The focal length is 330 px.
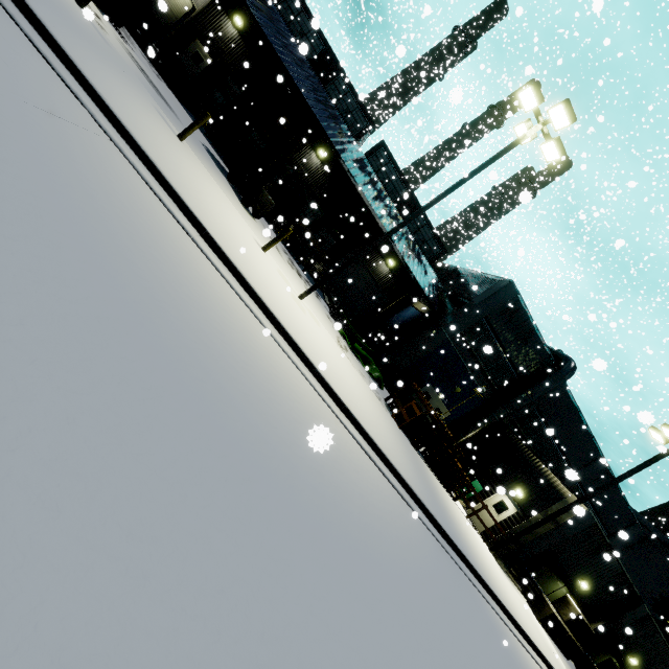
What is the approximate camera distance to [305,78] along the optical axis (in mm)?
20000

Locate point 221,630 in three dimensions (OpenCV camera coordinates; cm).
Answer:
(-75, 195, 220)

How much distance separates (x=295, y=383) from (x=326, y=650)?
420cm

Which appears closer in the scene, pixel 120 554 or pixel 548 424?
pixel 120 554

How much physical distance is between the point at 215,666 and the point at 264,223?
61.5 ft

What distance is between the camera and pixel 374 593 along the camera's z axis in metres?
4.31

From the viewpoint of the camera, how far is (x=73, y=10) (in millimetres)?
8203

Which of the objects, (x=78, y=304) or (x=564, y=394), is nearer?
(x=78, y=304)

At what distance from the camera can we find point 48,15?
6.17 m

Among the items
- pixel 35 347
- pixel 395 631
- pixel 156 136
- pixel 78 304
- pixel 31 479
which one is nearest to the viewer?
pixel 31 479

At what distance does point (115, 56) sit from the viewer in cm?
930

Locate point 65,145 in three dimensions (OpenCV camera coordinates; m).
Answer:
(-3.46, -2.42, 4.30)

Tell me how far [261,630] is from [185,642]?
0.72 meters

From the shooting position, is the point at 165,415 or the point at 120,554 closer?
the point at 120,554

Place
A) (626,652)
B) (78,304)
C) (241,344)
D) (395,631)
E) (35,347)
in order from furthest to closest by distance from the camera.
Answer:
(626,652), (241,344), (395,631), (78,304), (35,347)

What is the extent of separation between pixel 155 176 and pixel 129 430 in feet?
18.8

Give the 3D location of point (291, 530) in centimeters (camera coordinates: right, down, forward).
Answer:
(-46, 208, 354)

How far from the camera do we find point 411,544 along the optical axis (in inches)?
274

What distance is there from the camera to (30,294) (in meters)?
2.49

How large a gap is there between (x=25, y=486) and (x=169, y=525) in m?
0.93

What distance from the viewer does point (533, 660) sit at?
1096cm

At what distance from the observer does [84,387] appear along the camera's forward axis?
2.41 meters

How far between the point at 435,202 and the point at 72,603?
12.1 m
